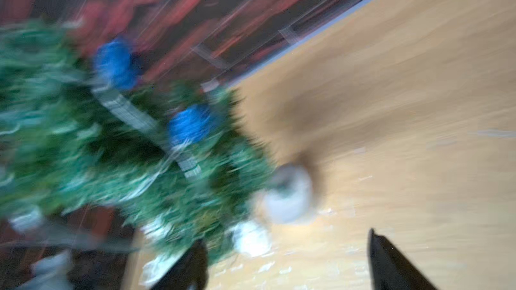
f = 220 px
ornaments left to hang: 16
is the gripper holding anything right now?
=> nothing visible between the fingers
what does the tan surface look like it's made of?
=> wood, or a wood-look finish
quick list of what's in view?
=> green tinsel-like tree, blue and white ornaments, wooden surface, dark gripper fingers
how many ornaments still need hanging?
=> 16 ornaments
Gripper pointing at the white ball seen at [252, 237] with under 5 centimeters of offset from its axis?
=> no
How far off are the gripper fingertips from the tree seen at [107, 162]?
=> roughly 15.0 centimeters
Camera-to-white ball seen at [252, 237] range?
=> roughly 18.4 centimeters
